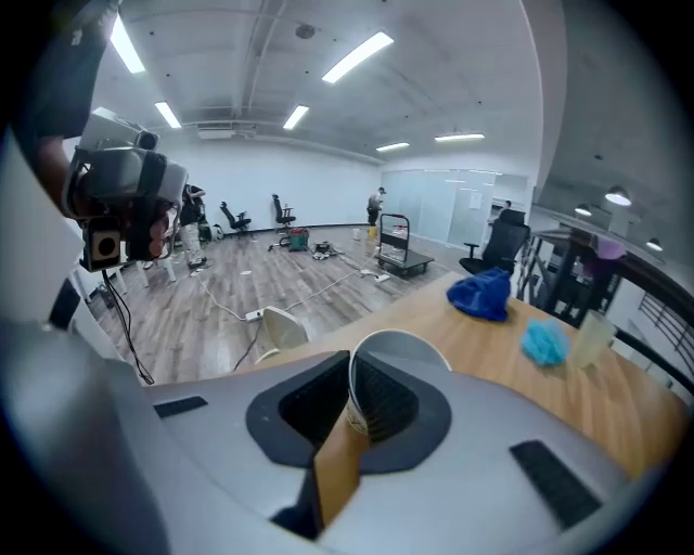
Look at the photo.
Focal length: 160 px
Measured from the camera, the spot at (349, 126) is 4.3 meters away.
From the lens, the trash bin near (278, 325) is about 0.5 meters away.
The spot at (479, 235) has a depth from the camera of 3.9 meters.
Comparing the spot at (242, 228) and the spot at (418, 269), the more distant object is the spot at (242, 228).
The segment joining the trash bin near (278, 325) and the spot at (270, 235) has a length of 4.5 meters.
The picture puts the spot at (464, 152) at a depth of 3.6 meters.
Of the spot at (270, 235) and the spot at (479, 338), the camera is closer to the spot at (479, 338).
